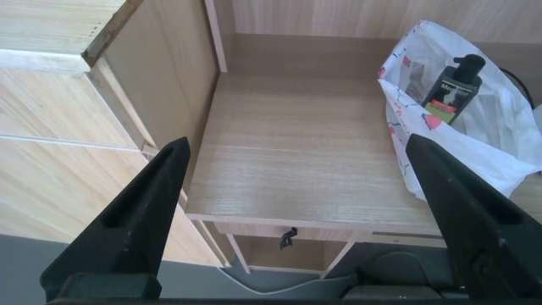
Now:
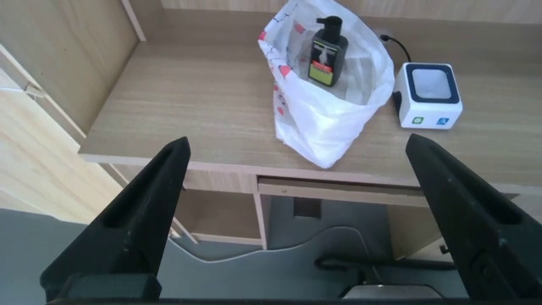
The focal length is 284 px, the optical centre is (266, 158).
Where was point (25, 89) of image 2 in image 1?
[142, 149]
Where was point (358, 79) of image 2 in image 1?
[478, 117]
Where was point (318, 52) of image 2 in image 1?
[446, 91]
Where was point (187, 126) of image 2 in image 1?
[302, 177]
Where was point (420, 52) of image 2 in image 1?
[533, 81]
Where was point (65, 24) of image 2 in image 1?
[173, 68]
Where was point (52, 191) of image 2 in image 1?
hidden
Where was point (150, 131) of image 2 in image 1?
[261, 184]
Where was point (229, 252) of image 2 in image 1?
[283, 283]
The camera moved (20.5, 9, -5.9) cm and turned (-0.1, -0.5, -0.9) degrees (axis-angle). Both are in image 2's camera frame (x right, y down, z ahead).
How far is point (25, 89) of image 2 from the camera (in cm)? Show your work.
Match in image 1: (142, 149)
Lens distortion: small
With the camera's turn undone = (142, 149) rotated by (0.1, 0.5, 0.9) degrees = (145, 147)
Shift in x = 145 - 25 = 120 px
Pixels from centre = 145 - 266 = -121 px
Depth = (focal length · move right - pixels from centre · move ahead) / shift = (284 · 20.5 - (-121) · (-5.9)) / 120 = (5822 - 713.9) / 120 = 5108.1 / 120 = 42.6 cm
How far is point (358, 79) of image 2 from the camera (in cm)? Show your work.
Match in image 1: (478, 117)
Lens distortion: small
With the camera's turn undone = (478, 117) rotated by (0.1, 0.5, 0.9) degrees = (483, 120)
Shift in x = 483 - 358 = 125 px
Pixels from centre = 483 - 266 = 217 px
Depth = (focal length · move right - pixels from centre · move ahead) / shift = (284 · 20.5 - 217 · (-5.9)) / 125 = (5822 - (-1280.3)) / 125 = 7102.3 / 125 = 56.8 cm
